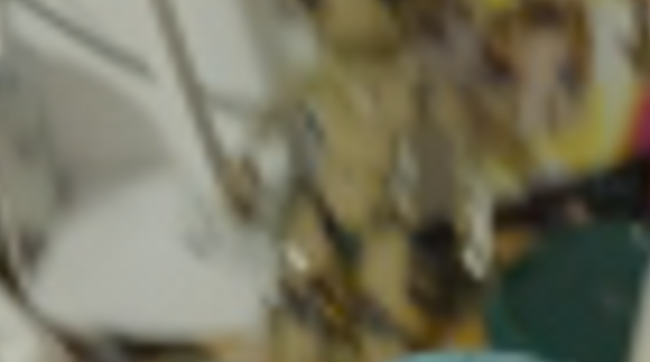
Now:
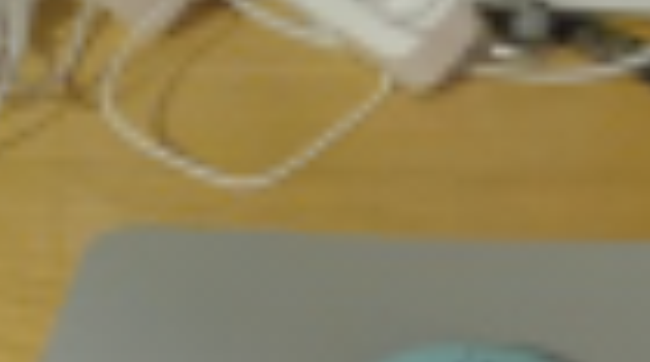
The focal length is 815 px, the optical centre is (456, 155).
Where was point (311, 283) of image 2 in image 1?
out of view
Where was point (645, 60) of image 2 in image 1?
out of view
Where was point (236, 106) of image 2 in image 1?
out of view
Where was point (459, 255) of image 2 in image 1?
out of view
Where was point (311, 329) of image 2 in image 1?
out of view
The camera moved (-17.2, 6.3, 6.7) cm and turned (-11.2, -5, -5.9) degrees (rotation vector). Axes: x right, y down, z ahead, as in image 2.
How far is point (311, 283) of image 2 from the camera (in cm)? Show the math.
In image 1: out of view, so can't triangulate
Depth by eye ≈ 25.2 cm
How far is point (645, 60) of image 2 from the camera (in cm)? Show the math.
In image 1: out of view, so can't triangulate
Depth by eye ≈ 32.7 cm
